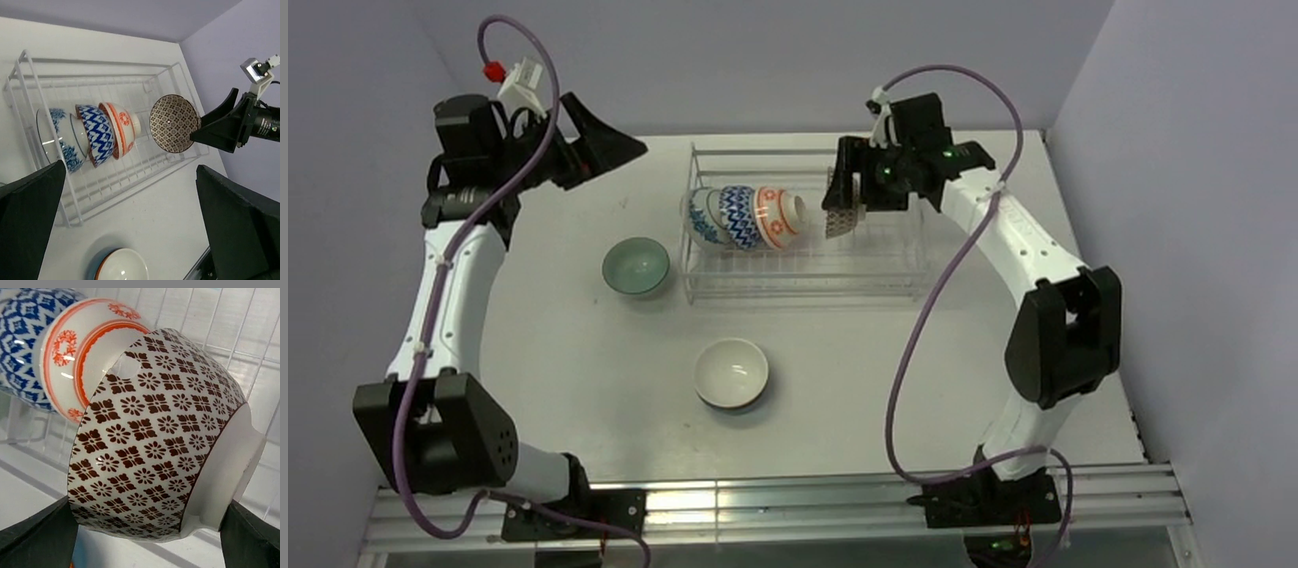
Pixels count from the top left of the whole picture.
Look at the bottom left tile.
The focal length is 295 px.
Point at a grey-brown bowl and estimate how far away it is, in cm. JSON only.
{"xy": [153, 430], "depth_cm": 11.0}
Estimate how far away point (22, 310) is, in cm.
23.2
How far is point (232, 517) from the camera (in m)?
0.121
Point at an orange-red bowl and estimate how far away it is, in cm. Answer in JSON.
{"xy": [89, 355], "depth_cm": 21.1}
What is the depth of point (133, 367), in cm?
11.1
